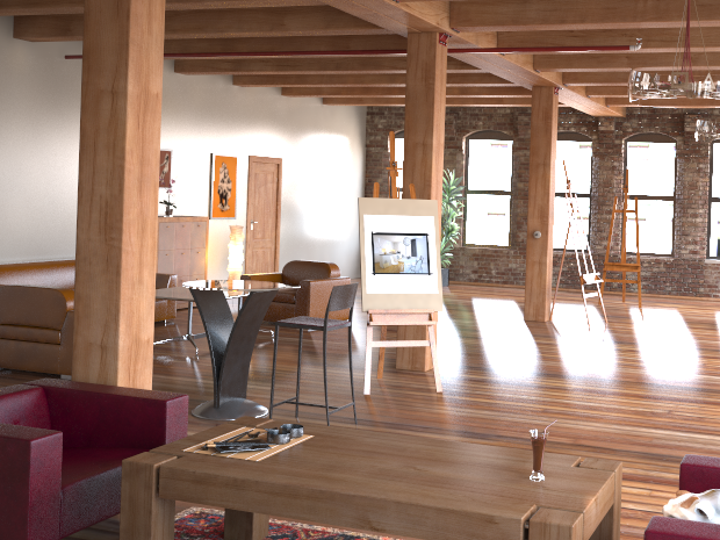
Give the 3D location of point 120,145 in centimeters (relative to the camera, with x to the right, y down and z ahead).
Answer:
(-121, -63, 527)

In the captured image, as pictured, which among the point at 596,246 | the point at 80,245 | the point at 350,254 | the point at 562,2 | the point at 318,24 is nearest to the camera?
the point at 80,245

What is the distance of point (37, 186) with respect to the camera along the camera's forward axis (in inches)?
460

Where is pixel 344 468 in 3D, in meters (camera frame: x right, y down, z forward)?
(-0.06, 0.75, 3.98)

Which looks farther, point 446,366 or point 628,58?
point 628,58

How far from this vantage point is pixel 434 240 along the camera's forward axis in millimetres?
8645

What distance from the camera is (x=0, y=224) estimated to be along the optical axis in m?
11.2

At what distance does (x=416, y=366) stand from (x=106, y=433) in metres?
4.65

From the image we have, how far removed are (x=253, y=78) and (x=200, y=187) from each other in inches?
71.4

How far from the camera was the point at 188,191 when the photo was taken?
14.3 meters

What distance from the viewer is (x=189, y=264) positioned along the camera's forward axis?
13.8m

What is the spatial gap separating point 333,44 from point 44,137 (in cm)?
340

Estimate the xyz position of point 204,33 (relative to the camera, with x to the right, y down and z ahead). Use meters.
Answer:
(-1.53, -2.34, 10.16)

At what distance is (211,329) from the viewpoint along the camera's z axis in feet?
24.3

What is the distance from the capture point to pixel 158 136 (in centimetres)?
549

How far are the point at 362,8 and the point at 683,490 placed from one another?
216 inches

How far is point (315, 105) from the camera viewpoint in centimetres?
1757

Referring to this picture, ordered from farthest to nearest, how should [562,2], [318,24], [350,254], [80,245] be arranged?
[350,254] → [318,24] → [562,2] → [80,245]

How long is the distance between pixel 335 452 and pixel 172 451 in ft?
2.10

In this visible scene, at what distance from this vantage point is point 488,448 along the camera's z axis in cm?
432

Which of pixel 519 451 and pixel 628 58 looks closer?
pixel 519 451

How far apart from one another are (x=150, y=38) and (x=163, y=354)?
5.12 metres

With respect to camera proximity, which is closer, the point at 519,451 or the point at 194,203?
the point at 519,451
